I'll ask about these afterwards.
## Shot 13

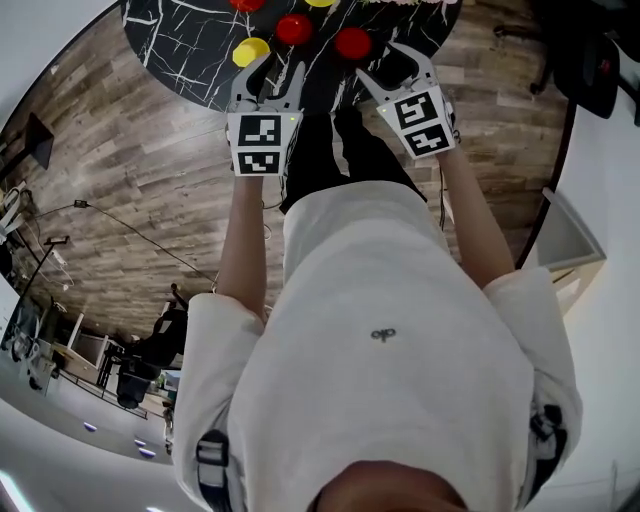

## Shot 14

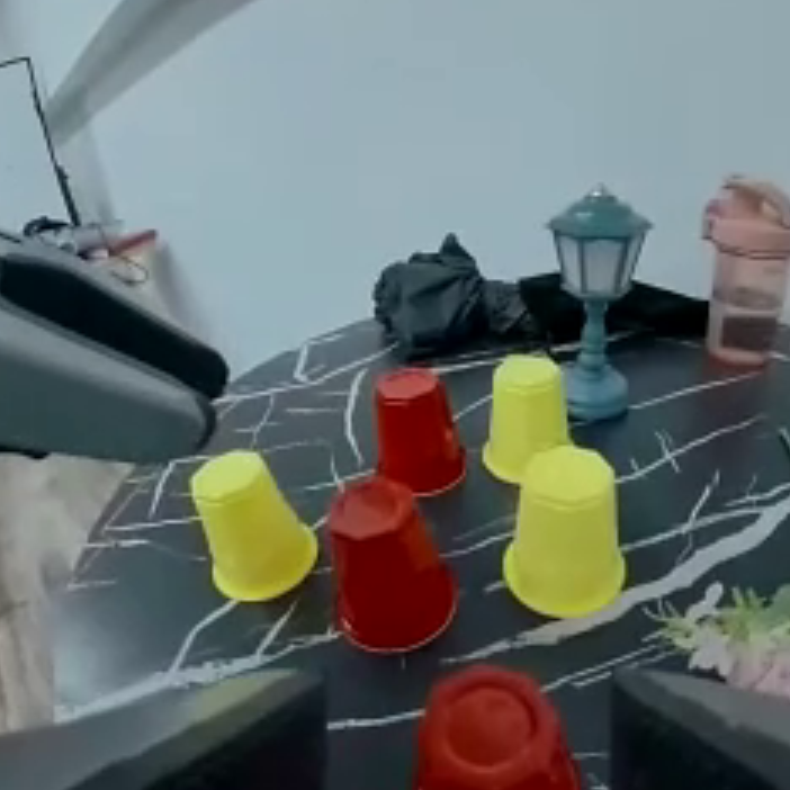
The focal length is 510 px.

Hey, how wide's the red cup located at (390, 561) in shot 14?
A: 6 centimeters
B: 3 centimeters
A: 6 centimeters
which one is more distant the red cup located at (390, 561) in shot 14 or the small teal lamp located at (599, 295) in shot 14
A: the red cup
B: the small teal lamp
B: the small teal lamp
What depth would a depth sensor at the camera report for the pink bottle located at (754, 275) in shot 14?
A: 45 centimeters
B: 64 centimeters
A: 45 centimeters
